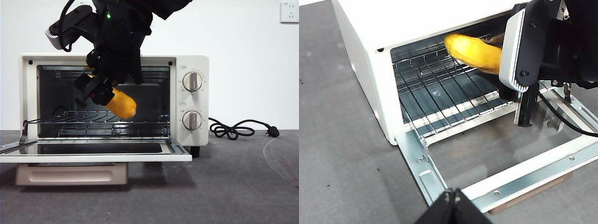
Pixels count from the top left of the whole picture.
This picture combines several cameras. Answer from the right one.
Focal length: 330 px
Teleop check — nudging the hand 200 millimetres forward, would it still be short of the corn near (x=473, y=50)? Write 1 for yes and 0 for no.
Answer:
1
To center the gripper on the corn near (x=473, y=50), go left or right?
Answer:
right
From the hand camera, give the corn near (x=473, y=50)'s vertical offset from the gripper centerline.
Answer:
29 millimetres up
